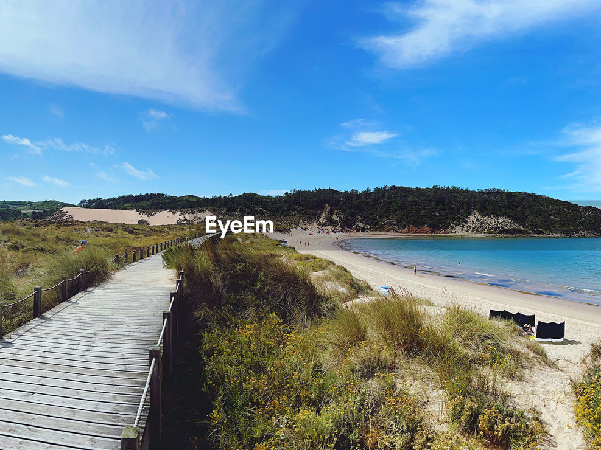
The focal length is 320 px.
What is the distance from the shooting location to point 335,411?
4.58 meters

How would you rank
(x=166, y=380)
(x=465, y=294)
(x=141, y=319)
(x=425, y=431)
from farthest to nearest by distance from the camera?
(x=465, y=294) > (x=141, y=319) > (x=166, y=380) > (x=425, y=431)

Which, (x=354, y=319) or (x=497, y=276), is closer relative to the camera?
(x=354, y=319)

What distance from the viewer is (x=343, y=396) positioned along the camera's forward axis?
500cm

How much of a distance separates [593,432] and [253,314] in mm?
6653

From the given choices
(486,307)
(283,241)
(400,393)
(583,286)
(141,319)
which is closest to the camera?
(400,393)

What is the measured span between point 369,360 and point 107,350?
193 inches

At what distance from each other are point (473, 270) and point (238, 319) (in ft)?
112

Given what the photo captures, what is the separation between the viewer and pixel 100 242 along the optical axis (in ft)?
68.3

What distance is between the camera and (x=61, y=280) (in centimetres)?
953

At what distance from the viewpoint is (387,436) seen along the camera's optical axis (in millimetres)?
4237

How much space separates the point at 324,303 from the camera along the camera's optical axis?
32.2ft

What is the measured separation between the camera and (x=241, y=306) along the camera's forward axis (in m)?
8.79

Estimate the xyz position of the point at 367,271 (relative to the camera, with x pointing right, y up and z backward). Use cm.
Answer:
(624, -437, -2954)

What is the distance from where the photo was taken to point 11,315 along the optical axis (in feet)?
25.0

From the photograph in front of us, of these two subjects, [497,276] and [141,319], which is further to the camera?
[497,276]

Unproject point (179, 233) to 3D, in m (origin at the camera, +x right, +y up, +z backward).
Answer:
(-13.75, -1.10, -37.12)

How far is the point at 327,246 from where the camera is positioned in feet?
201

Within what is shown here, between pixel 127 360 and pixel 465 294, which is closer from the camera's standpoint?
pixel 127 360

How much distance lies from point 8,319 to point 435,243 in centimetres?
8010

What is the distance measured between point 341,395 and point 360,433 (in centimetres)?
81

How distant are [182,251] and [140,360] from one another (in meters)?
6.91

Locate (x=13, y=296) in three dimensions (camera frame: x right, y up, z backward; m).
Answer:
(-7.24, -1.83, -8.26)
